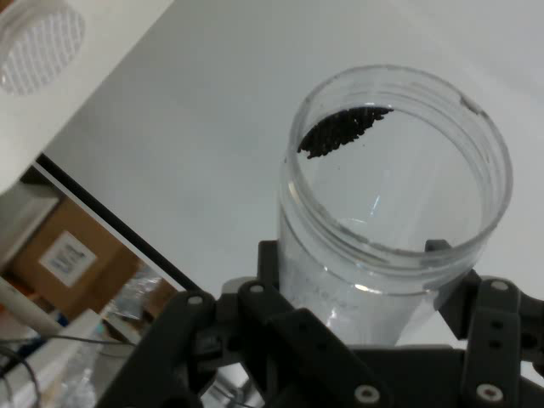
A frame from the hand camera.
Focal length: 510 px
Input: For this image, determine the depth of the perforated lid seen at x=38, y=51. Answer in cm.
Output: 30.9
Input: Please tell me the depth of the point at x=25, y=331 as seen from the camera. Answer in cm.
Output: 113.5
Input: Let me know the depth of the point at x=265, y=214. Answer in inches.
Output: 40.2
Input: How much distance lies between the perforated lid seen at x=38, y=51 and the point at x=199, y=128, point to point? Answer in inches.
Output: 27.7
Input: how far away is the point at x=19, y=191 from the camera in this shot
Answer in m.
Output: 1.085
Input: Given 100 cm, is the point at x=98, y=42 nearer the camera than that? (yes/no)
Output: yes
